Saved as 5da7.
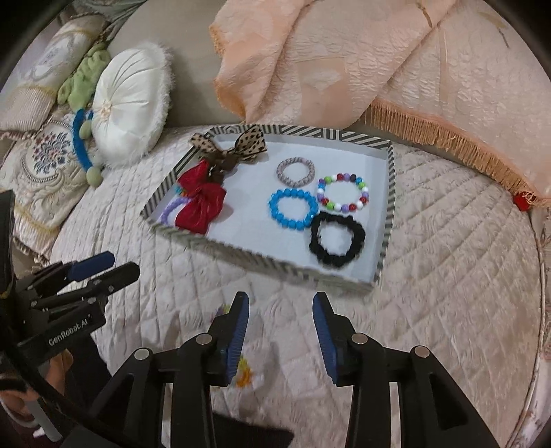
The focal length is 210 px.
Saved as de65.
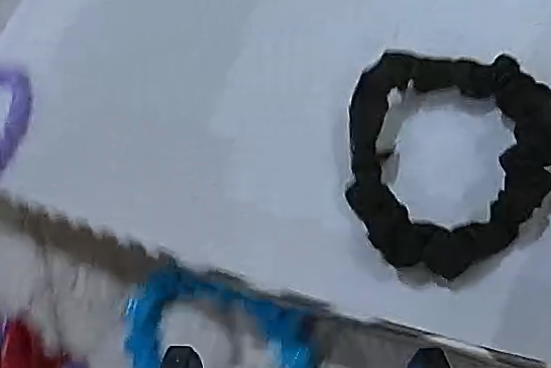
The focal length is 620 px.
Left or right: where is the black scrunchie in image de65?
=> Right
